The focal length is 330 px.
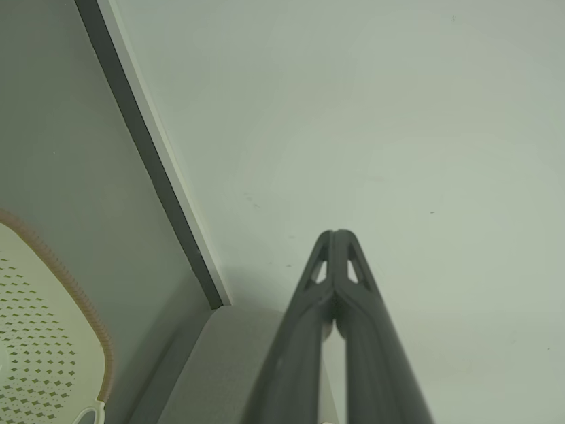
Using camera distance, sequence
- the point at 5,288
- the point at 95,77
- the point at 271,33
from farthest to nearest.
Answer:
1. the point at 95,77
2. the point at 271,33
3. the point at 5,288

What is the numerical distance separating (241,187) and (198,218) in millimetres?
133

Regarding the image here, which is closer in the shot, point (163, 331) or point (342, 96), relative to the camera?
point (342, 96)

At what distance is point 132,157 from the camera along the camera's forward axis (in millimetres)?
723

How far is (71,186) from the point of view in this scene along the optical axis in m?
0.59

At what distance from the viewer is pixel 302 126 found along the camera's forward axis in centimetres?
61.3

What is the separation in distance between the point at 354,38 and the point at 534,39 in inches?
11.04

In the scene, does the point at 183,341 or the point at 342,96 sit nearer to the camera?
the point at 342,96

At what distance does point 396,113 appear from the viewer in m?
0.57

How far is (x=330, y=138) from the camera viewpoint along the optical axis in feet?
2.01

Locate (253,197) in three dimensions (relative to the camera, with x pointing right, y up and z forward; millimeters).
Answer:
(-58, 31, 703)

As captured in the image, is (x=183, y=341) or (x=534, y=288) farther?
(x=183, y=341)

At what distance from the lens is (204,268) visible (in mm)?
826

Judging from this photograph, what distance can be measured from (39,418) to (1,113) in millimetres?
405

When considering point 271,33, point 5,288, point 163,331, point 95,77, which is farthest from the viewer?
point 163,331

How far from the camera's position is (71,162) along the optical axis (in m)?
0.60

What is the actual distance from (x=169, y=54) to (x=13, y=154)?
0.908 feet

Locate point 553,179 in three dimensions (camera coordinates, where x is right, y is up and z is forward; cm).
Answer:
(49.1, 6.2, 52.9)

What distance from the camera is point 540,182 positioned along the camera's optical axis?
1.767 feet

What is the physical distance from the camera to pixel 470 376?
787 mm

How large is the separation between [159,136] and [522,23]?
2.128 ft

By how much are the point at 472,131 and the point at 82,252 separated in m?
0.71

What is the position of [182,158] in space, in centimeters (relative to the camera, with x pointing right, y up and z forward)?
(-19.3, 10.4, 68.8)
